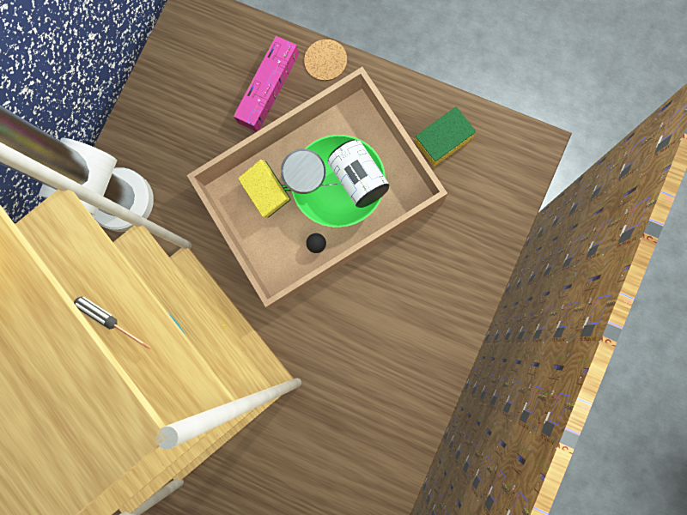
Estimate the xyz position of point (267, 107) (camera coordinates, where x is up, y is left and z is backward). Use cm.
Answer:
(30.5, 15.5, -127.8)

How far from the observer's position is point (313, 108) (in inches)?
48.81

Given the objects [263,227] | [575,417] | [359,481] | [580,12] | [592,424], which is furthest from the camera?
[580,12]

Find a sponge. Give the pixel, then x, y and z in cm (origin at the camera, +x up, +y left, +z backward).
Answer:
[264, 189], at (13.2, 15.3, -121.1)

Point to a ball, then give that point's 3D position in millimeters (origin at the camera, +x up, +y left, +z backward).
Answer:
[316, 243], at (27, 52, -1211)

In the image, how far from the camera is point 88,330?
0.517 meters

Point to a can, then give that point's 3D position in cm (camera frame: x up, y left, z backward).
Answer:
(358,173), at (15.3, -2.7, -114.5)

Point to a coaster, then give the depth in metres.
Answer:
(325, 60), 1.301 metres

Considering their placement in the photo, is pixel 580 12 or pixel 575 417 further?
pixel 580 12

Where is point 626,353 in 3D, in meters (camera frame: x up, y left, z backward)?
(-0.302, -0.894, -1.985)

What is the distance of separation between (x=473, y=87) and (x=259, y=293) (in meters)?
1.308

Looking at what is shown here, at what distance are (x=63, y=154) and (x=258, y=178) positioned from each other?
35.8 centimetres

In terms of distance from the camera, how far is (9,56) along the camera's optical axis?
3.441 feet

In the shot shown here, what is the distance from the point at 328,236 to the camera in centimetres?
125.1

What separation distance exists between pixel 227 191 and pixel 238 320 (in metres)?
0.263

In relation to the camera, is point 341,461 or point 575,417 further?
point 341,461

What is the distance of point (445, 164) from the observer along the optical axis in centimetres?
125.8

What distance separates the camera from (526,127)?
49.50 inches

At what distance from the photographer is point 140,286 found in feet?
2.496

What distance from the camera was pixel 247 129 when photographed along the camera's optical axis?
1297 millimetres

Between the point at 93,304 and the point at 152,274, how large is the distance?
25.7 centimetres
